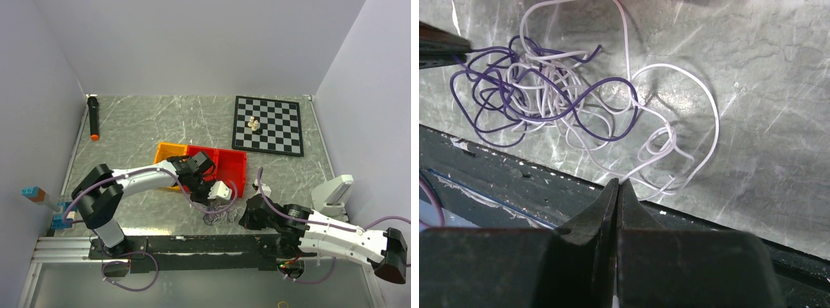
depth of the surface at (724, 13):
125 millimetres
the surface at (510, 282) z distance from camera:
30 millimetres
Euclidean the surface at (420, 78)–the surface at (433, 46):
176 millimetres
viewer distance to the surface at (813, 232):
143 millimetres
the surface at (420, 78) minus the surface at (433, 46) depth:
130 millimetres
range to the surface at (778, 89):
126 millimetres
